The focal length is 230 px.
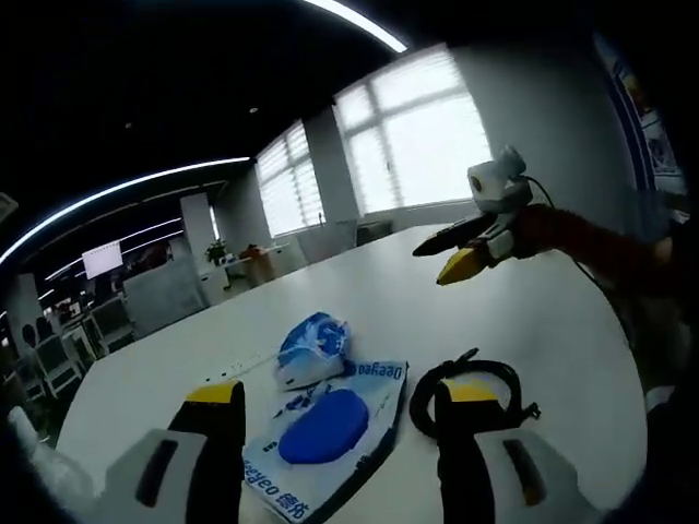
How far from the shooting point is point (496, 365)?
21.8 centimetres

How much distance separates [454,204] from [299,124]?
2721 mm

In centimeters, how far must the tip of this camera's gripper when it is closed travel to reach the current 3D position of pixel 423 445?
13.6

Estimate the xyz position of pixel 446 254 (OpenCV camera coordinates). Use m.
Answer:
(0.365, -0.081, 0.779)

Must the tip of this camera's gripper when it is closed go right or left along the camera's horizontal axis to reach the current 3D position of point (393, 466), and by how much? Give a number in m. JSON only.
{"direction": "right", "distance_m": 0.046}

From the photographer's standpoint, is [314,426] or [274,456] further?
[314,426]

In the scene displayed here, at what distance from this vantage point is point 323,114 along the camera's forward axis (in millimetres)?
2640

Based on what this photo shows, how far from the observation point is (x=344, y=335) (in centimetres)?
33.9

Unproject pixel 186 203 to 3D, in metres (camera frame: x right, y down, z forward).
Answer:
(-4.033, -1.872, 4.648)

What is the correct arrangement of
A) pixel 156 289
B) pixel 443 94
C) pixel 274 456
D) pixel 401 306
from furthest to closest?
pixel 443 94, pixel 156 289, pixel 401 306, pixel 274 456

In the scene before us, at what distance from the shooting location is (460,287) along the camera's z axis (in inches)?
19.03

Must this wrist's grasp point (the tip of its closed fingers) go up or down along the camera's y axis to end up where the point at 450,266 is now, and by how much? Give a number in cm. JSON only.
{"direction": "up", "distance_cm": 6.0}

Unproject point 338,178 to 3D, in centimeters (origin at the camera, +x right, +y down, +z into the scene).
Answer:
(-9.4, -132.1, 290.0)

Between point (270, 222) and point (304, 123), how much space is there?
220.7cm

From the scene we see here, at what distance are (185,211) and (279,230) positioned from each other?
110.91 inches

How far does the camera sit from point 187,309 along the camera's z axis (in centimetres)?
102.7

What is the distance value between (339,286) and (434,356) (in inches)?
17.77

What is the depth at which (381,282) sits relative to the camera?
654 mm

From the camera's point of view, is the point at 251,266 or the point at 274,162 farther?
the point at 274,162

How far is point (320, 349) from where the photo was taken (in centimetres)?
29.9

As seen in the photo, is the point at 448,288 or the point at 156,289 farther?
the point at 156,289

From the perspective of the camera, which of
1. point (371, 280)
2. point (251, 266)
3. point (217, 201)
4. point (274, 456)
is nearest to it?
point (274, 456)

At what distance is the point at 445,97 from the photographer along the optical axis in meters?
1.635

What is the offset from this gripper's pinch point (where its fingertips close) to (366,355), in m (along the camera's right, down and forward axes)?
(0.035, 0.068, 0.214)

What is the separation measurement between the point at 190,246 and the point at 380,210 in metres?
4.648

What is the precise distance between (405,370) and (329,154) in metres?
3.173

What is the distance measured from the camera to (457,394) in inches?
3.17
